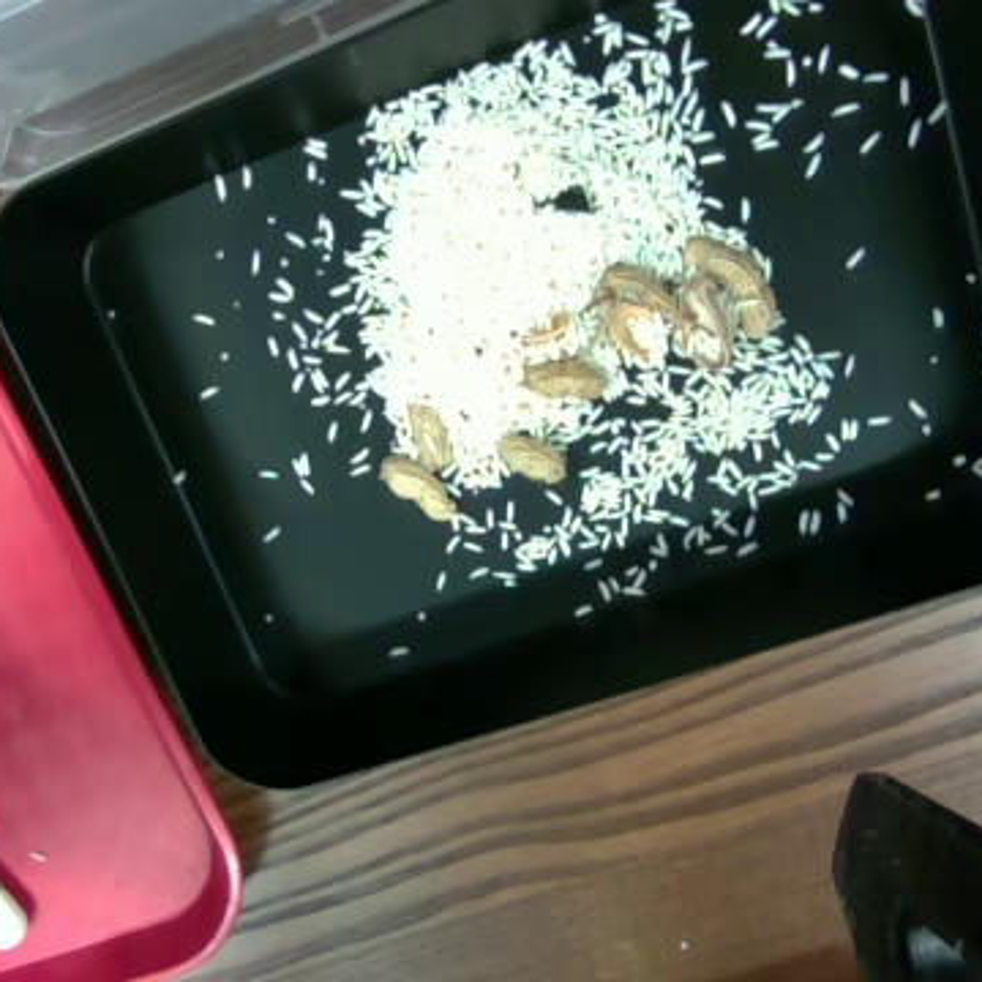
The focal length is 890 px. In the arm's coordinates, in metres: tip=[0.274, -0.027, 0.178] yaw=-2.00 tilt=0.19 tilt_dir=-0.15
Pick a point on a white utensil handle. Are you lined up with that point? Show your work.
White utensil handle: at (4, 915)
Going straight down, the gripper lands at: (446, 460)
Error right in the picture ≈ -0.161 m
Error up in the picture ≈ -0.177 m
Picture right, in the arm's axes = (cos(yaw), sin(yaw)) = (cos(-2.00), sin(-2.00)) = (-0.416, -0.909)
Picture up, in the arm's axes = (-sin(yaw), cos(yaw)) = (0.909, -0.416)
Move = error right × picture right + error up × picture up = -0.161 × (-0.416, -0.909) + (-0.177) × (0.909, -0.416) = (-0.094, 0.220) m
New position = tip + move = (0.274, -0.027) + (-0.094, 0.220) = (0.180, 0.193) m
Length of the move = √((-0.094)² + 0.220²) = 0.239 m
Lined up (within 0.02 m)? 0.239 ≥ 0.02, so no
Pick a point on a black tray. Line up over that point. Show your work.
Black tray: at (271, 626)
Going straight down, the gripper lands at: (446, 460)
Error right in the picture ≈ -0.057 m
Error up in the picture ≈ -0.059 m
Picture right, in the arm's axes = (cos(yaw), sin(yaw)) = (cos(-2.00), sin(-2.00)) = (-0.416, -0.909)
Picture up, in the arm's axes = (-sin(yaw), cos(yaw)) = (0.909, -0.416)
Move = error right × picture right + error up × picture up = -0.057 × (-0.416, -0.909) + (-0.059) × (0.909, -0.416) = (-0.030, 0.076) m
New position = tip + move = (0.274, -0.027) + (-0.030, 0.076) = (0.244, 0.049) m
Length of the move = √((-0.030)² + 0.076²) = 0.082 m
Lined up to begin with (within 0.02 m)? 0.082 ≥ 0.02, so no
